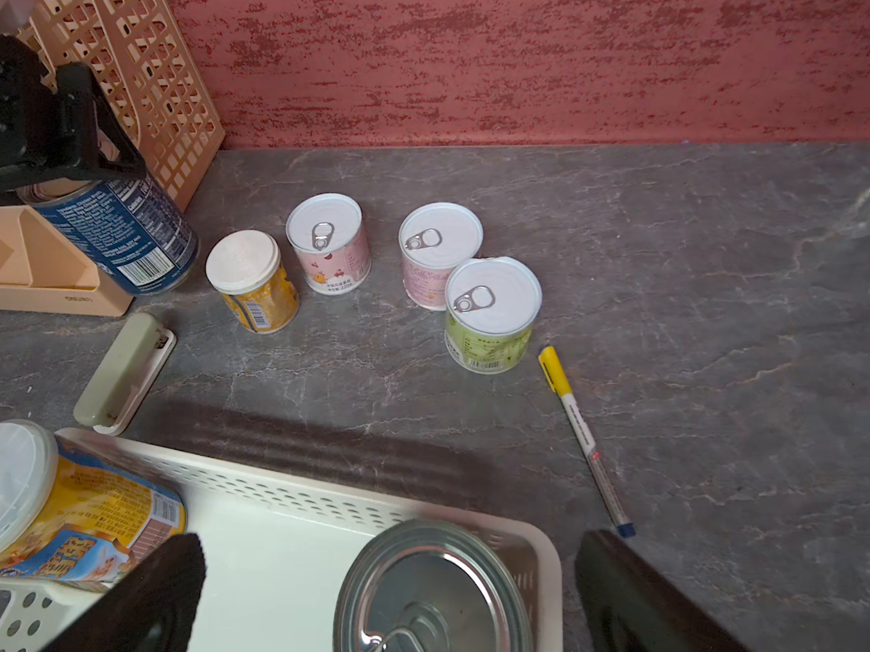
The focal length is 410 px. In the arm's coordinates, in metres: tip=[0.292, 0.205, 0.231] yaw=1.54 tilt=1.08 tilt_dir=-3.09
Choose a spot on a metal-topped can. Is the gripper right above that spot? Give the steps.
Metal-topped can: pixel (431, 611)
Going straight down, the gripper lands at: (422, 594)
Error right in the image ≈ 0.004 m
Error up in the image ≈ -0.006 m
Image right, in the arm's axes = (cos(yaw), sin(yaw)) = (cos(1.54), sin(1.54)) = (0.031, 1.000)
Image up, in the arm's axes = (-sin(yaw), cos(yaw)) = (-1.000, 0.031)
Move = error right × image right + error up × image up = 0.004 × (0.031, 1.000) + (-0.006) × (-1.000, 0.031) = (0.006, 0.004) m
Target = tip + move = (0.292, 0.205) + (0.006, 0.004) = (0.298, 0.209) m
Length of the move = √(0.006² + 0.004²) = 0.007 m
Lined up (within 0.02 m)? 0.007 < 0.02, so yes
